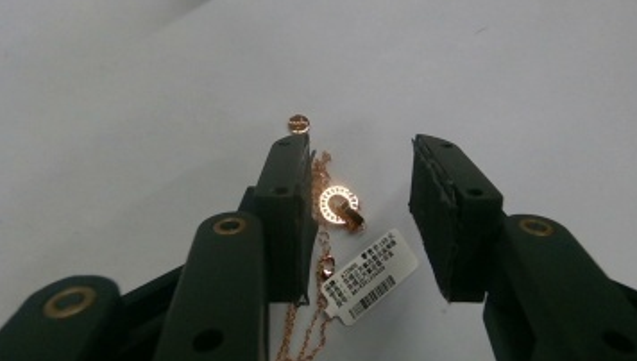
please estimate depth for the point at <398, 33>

14.9 cm

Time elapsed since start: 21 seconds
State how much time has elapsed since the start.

21 seconds

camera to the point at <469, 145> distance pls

13.9 cm

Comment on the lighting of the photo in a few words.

Dim and greyish, with soft shadows

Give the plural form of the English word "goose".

Geese

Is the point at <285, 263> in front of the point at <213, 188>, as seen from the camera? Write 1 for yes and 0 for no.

1

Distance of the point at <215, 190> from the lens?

11.9 cm

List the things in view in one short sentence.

There are two dark gripper fingers, a rose-gold chain with a round pendant, and a white barcode tag on a pale surface.

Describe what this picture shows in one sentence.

A dark two-fingered gripper is positioned over a rose-gold chain with a ring-shaped pendant and a white tag, all lying on a plain pale surface.

